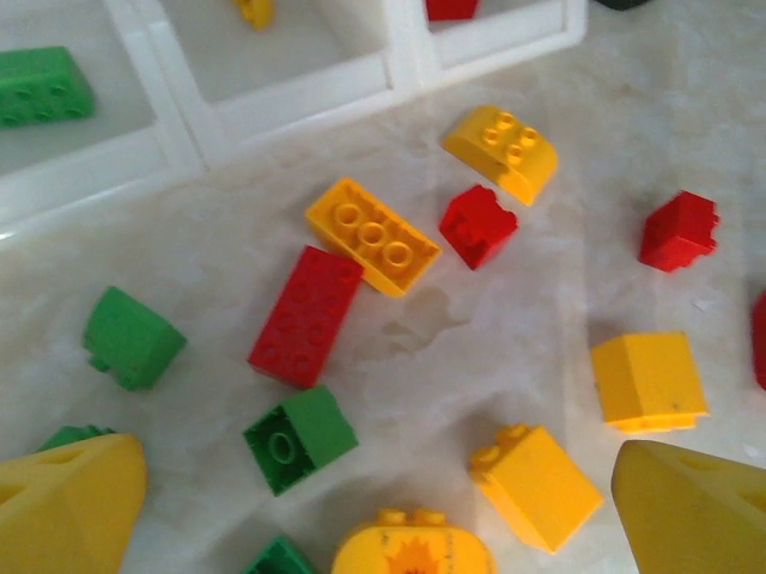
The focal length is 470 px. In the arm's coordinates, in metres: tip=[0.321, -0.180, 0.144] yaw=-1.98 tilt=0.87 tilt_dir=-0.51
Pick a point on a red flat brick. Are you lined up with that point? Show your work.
Red flat brick: pixel (305, 318)
Going straight down, the gripper lands at: (343, 480)
Error right in the picture: about -0.020 m
Error up in the picture: about 0.069 m
Picture right, in the arm's axes = (cos(yaw), sin(yaw)) = (cos(-1.98), sin(-1.98)) = (-0.398, -0.917)
Picture up, in the arm's axes = (-sin(yaw), cos(yaw)) = (0.917, -0.398)
Move = error right * picture right + error up * picture up = -0.020 * (-0.398, -0.917) + 0.069 * (0.917, -0.398) = (0.071, -0.009) m
Goal = tip + move = (0.321, -0.180) + (0.071, -0.009) = (0.392, -0.189) m
Length of the move = sqrt(0.071^2 + (-0.009)^2) = 0.072 m
Lined up (within 0.02 m)? 0.072 >= 0.02, so no
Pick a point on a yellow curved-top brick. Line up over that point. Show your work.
Yellow curved-top brick: pixel (503, 150)
Going straight down, the gripper lands at: (343, 480)
Error right in the picture: about 0.083 m
Error up in the picture: about 0.171 m
Picture right, in the arm's axes = (cos(yaw), sin(yaw)) = (cos(-1.98), sin(-1.98)) = (-0.398, -0.917)
Picture up, in the arm's axes = (-sin(yaw), cos(yaw)) = (0.917, -0.398)
Move = error right * picture right + error up * picture up = 0.083 * (-0.398, -0.917) + 0.171 * (0.917, -0.398) = (0.124, -0.144) m
Goal = tip + move = (0.321, -0.180) + (0.124, -0.144) = (0.445, -0.324) m
Length of the move = sqrt(0.124^2 + (-0.144)^2) = 0.190 m
Lined up before the move (within 0.02 m)? 0.190 >= 0.02, so no
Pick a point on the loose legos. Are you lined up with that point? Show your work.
Loose legos: pixel (359, 233)
Going straight down, the gripper lands at: (343, 480)
Error right in the picture: about 0.004 m
Error up in the picture: about 0.114 m
Picture right, in the arm's axes = (cos(yaw), sin(yaw)) = (cos(-1.98), sin(-1.98)) = (-0.398, -0.917)
Picture up, in the arm's axes = (-sin(yaw), cos(yaw)) = (0.917, -0.398)
Move = error right * picture right + error up * picture up = 0.004 * (-0.398, -0.917) + 0.114 * (0.917, -0.398) = (0.103, -0.049) m
Goal = tip + move = (0.321, -0.180) + (0.103, -0.049) = (0.424, -0.229) m
Length of the move = sqrt(0.103^2 + (-0.049)^2) = 0.114 m
Lined up (within 0.02 m)? 0.114 >= 0.02, so no
